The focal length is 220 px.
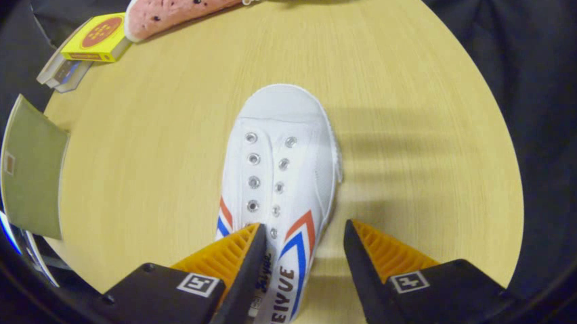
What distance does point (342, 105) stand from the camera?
199 mm

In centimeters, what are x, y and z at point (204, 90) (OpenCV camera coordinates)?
(-10.5, -9.8, 24.2)

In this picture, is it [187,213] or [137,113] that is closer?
[187,213]

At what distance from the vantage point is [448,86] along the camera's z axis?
183 millimetres

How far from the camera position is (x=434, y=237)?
0.141m

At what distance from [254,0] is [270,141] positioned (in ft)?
1.261

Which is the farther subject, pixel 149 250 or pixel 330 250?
pixel 149 250

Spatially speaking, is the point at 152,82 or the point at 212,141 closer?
the point at 212,141

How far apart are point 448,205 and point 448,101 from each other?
0.127 m

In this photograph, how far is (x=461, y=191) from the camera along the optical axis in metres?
0.148

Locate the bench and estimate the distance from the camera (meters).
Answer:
(407, 90), 0.192 meters

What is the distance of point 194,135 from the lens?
218mm

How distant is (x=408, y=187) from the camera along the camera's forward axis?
0.528ft

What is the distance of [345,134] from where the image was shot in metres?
0.188

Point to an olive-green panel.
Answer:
[31,168]

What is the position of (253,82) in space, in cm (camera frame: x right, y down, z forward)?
(-4.1, -10.2, 23.1)

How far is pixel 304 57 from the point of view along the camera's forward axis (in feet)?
0.766

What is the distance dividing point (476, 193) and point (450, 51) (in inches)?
8.85

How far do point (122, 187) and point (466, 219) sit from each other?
14.67 inches
